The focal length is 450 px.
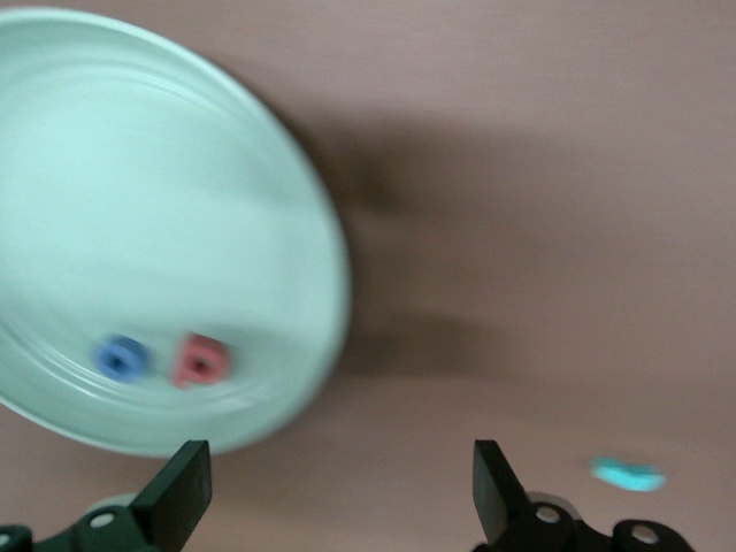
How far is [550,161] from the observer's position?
0.613 ft

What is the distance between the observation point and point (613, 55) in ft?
0.557

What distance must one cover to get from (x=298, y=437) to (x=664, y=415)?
0.200 m

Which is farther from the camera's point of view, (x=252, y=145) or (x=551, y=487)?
(x=551, y=487)

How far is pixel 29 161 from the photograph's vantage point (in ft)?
0.632

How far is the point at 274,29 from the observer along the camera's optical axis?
0.563 ft

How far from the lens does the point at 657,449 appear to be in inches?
9.64

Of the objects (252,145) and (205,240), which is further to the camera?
(205,240)

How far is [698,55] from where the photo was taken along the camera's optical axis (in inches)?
6.64

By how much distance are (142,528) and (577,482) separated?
9.40 inches

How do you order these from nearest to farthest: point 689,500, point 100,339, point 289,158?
point 289,158 → point 100,339 → point 689,500

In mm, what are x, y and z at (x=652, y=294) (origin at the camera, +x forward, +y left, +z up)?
(209, -133, -7)

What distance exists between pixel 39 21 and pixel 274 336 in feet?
0.491

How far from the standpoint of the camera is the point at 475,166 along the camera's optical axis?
7.43 inches

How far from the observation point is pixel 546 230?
0.199 meters

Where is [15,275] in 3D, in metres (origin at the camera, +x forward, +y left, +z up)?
(0.214, 0.173, 0.003)

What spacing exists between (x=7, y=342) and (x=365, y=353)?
180 millimetres

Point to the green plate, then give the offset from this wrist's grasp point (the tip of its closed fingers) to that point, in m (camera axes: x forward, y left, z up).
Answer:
[138,196], offset (0.033, 0.093, 0.100)
